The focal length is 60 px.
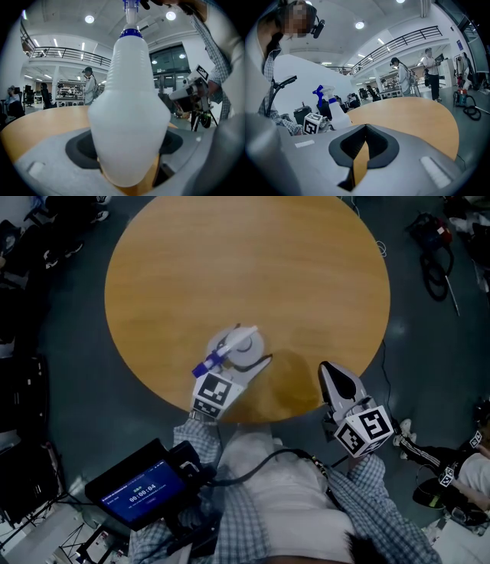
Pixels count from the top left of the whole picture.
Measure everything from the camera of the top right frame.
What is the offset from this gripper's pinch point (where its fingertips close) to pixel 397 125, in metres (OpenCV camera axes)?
(0.155, 0.089, 0.149)

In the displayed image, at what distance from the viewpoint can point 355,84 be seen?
503.1 cm

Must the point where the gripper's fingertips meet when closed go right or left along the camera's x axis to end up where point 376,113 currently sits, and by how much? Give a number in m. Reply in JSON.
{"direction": "right", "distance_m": 0.081}

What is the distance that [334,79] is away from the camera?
2323mm

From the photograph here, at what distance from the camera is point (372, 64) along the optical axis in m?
3.200

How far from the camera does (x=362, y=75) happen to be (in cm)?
395.0

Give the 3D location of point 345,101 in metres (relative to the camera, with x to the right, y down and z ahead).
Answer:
(-1.004, 0.218, 2.542)

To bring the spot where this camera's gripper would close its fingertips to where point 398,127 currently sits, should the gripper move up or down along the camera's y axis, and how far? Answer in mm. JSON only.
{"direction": "down", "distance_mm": 92}

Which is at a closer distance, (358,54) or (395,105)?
(395,105)

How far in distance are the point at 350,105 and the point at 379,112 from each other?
1.961 m

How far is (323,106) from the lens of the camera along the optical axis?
1666 mm

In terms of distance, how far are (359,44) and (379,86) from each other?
3511 millimetres

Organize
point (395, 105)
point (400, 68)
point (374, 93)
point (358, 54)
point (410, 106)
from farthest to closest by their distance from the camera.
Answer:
point (358, 54) → point (374, 93) → point (400, 68) → point (395, 105) → point (410, 106)

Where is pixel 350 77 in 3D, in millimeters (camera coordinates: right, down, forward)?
(-1277, -1488, 4132)

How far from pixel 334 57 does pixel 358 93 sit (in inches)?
153.44

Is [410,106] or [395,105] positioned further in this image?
[395,105]

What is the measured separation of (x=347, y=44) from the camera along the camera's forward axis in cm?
317.7

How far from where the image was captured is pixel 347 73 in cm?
423.1

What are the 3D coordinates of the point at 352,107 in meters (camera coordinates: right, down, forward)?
(-0.597, 0.402, 2.230)

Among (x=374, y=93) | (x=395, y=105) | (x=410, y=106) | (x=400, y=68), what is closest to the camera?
(x=410, y=106)

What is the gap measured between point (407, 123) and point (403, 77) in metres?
1.256

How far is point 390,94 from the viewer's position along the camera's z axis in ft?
10.312

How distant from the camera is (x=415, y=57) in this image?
7.832 feet

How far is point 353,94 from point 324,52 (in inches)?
164.28

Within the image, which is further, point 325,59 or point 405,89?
point 325,59

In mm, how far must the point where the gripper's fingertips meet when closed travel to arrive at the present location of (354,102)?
2094

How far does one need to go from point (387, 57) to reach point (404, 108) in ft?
10.445
